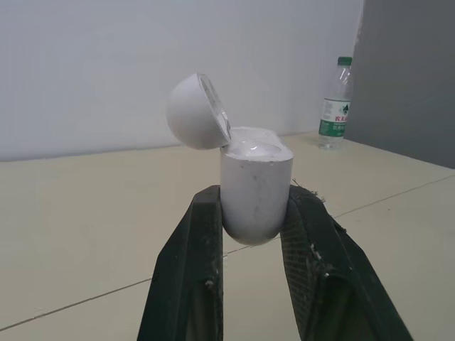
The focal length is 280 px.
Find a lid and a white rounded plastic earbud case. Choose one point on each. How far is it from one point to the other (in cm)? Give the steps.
Lid: pixel (197, 122), depth ≈ 7.0 cm
White rounded plastic earbud case: pixel (257, 161), depth ≈ 7.3 cm
Offset across the image ≈ 1.8 cm
Depth offset = 7.3 − 7.0 = 0.3 cm
Straight-line distance = √(offset across the image² + depth offset²) = √(1.8² + 0.3²) = 1.8 cm
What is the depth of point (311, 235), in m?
0.065
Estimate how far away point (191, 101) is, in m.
0.069
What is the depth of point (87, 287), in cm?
24.3
